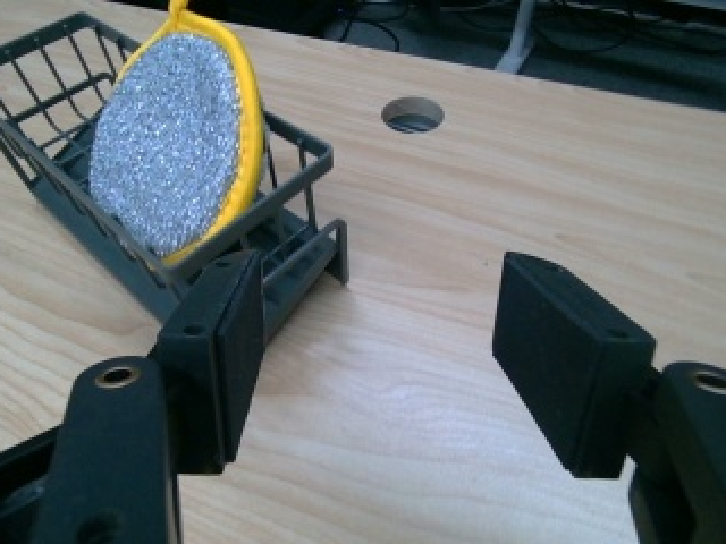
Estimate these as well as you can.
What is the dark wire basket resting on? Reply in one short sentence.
It is resting on a light wooden tabletop.
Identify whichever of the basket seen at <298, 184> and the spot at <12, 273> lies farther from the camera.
The spot at <12, 273>.
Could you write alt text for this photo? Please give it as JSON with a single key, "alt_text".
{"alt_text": "Two black gripper fingers over a wooden desk, with a sparkly silver, yellow-edged scrubber in a dark wire basket."}
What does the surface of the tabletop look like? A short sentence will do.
It has a pale wood-grain pattern of fine streaks.
